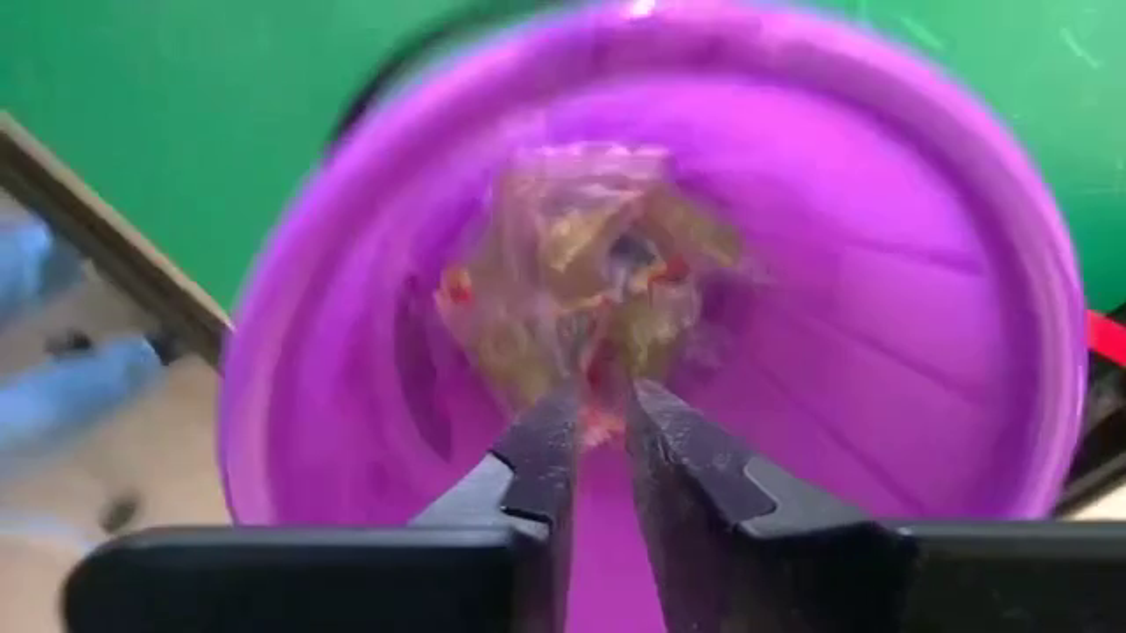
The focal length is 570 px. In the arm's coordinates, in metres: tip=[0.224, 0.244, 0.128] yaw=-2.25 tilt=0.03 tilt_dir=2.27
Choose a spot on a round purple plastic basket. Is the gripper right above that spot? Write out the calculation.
Round purple plastic basket: at (898, 375)
Spot straight below the gripper: (591, 268)
Gap right in the picture ≈ 0.076 m
Gap up in the picture ≈ -0.012 m
Picture right, in the arm's axes = (cos(yaw), sin(yaw)) = (cos(-2.25), sin(-2.25)) = (-0.628, -0.778)
Picture up, in the arm's axes = (-sin(yaw), cos(yaw)) = (0.778, -0.628)
Move = gap right · picture right + gap up · picture up = 0.076 · (-0.628, -0.778) + (-0.012) · (0.778, -0.628) = (-0.057, -0.052) m
New position = tip + move = (0.224, 0.244) + (-0.057, -0.052) = (0.167, 0.192) m
Length of the move = √((-0.057)² + (-0.052)²) = 0.077 m
Lined up (within 0.02 m)? 0.077 ≥ 0.02, so no
